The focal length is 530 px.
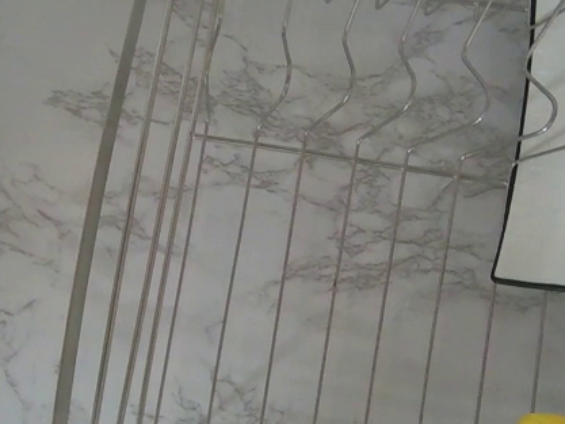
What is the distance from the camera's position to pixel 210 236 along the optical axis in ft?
1.124

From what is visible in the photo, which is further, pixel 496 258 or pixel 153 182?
pixel 153 182

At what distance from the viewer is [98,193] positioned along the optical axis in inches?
9.43

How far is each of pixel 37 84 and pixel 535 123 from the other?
0.318m

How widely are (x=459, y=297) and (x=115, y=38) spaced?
0.932 ft

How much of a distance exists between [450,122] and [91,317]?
264mm

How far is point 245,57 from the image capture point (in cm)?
35.9

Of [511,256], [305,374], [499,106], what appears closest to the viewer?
[511,256]

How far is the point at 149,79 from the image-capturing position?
35.8 cm

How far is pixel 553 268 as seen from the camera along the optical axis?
27.6cm

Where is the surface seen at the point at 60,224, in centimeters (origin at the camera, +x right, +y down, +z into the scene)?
(-14.8, 0.8, 34.4)

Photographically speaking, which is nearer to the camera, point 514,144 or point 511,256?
point 511,256

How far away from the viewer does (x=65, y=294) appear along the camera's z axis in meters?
0.338

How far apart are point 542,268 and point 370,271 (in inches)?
3.84

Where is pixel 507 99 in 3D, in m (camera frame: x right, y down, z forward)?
(0.143, -0.072, 0.354)

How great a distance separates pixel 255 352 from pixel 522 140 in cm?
20.1

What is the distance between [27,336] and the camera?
33.4 centimetres

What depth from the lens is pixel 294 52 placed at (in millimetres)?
360

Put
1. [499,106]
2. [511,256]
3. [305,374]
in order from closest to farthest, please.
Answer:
[511,256], [305,374], [499,106]

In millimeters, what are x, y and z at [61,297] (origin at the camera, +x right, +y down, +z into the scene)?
(-145, 56, 337)

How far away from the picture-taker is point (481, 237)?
0.342 m

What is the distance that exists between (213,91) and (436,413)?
24.9 centimetres
